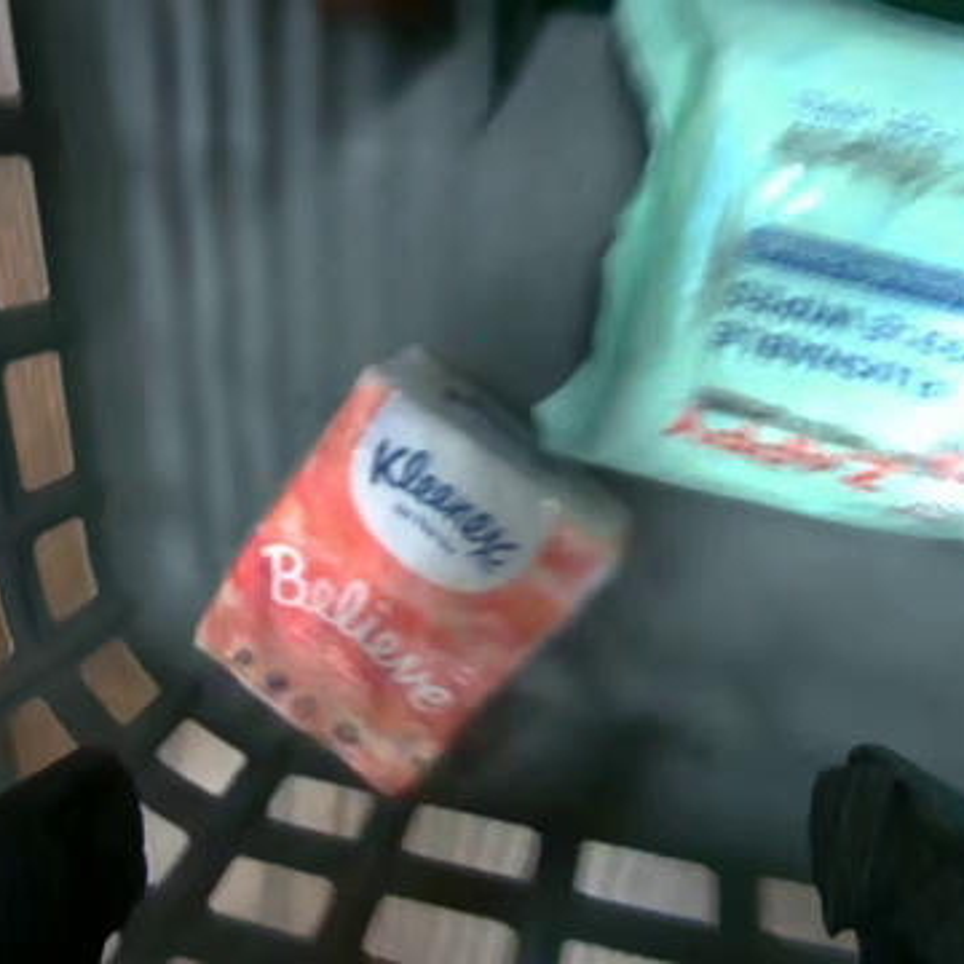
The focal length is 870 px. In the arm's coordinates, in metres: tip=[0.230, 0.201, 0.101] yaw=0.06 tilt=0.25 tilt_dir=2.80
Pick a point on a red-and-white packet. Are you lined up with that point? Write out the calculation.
Red-and-white packet: pixel (429, 550)
Going straight down, the gripper lands at: (568, 553)
Offset right in the image ≈ -0.025 m
Offset up in the image ≈ -0.001 m
Image right, in the arm's axes = (cos(yaw), sin(yaw)) = (cos(0.06), sin(0.06)) = (0.998, 0.060)
Image up, in the arm's axes = (-sin(yaw), cos(yaw)) = (-0.060, 0.998)
Move = offset right × image right + offset up × image up = -0.025 × (0.998, 0.060) + (-0.001) × (-0.060, 0.998) = (-0.025, -0.002) m
Goal = tip + move = (0.230, 0.201) + (-0.025, -0.002) = (0.205, 0.199) m
Length of the move = √((-0.025)² + (-0.002)²) = 0.025 m
Lined up (within 0.02 m)? 0.025 ≥ 0.02, so no
